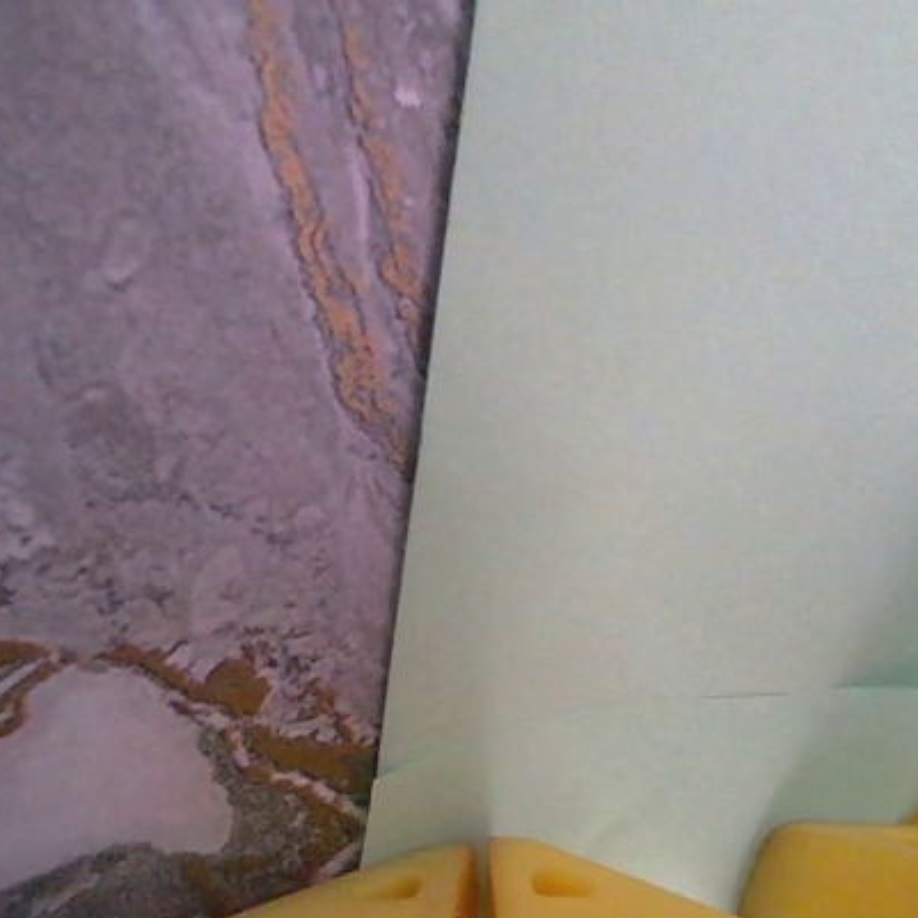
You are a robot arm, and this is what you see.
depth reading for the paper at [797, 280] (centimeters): 8.7
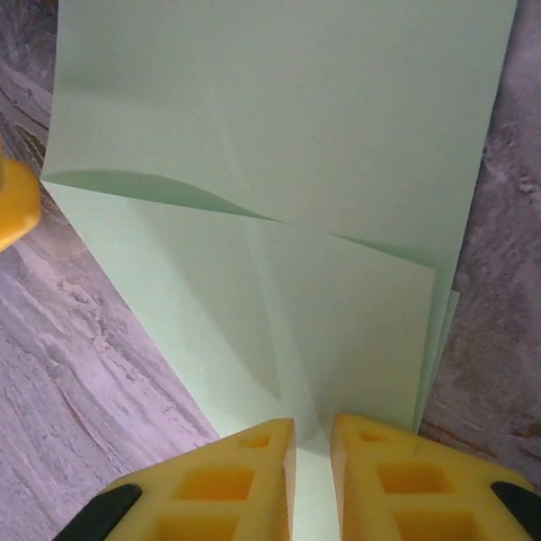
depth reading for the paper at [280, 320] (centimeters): 9.2
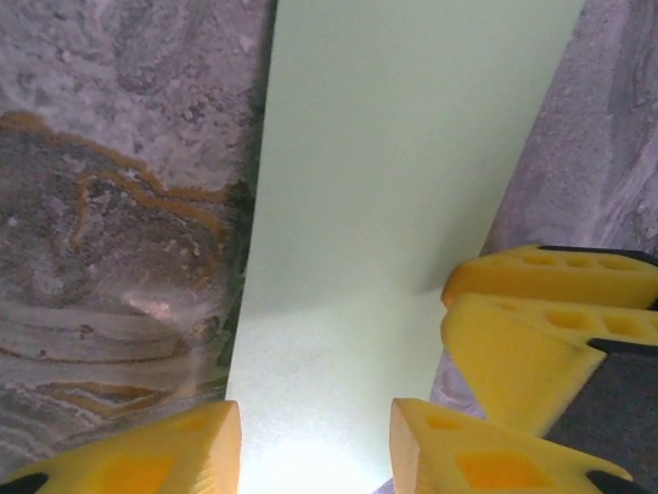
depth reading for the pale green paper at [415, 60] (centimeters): 9.8
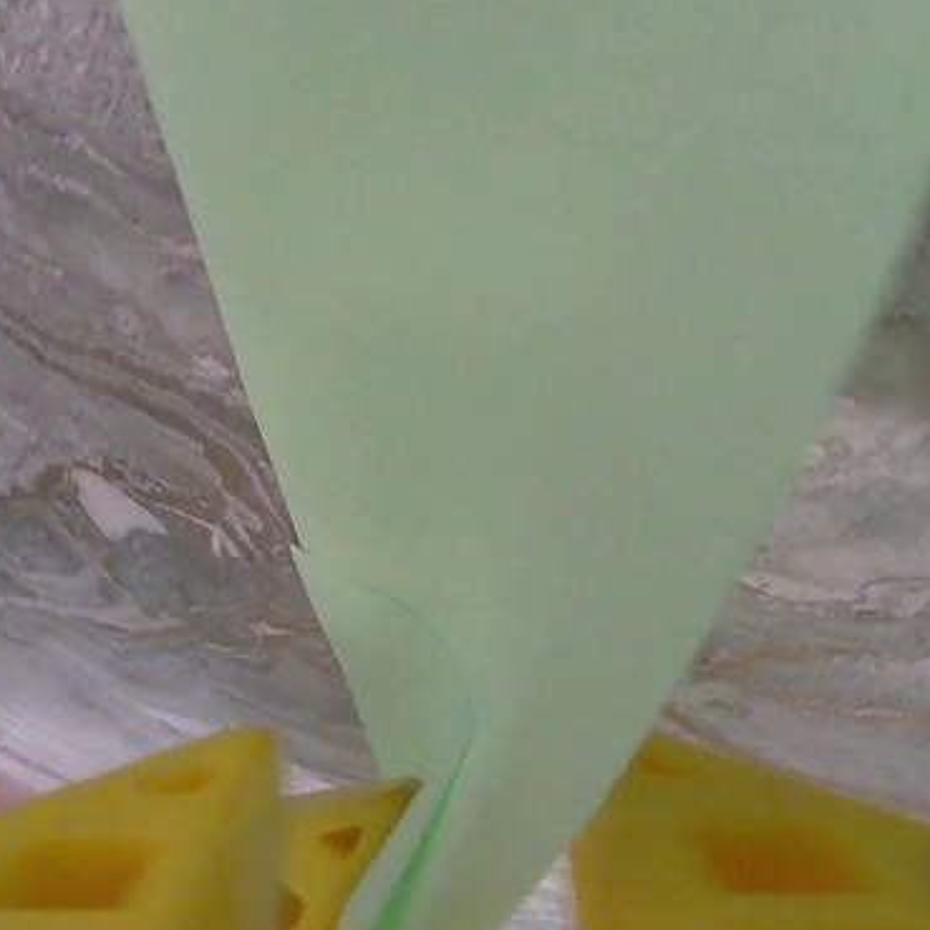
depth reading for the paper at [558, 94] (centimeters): 8.6
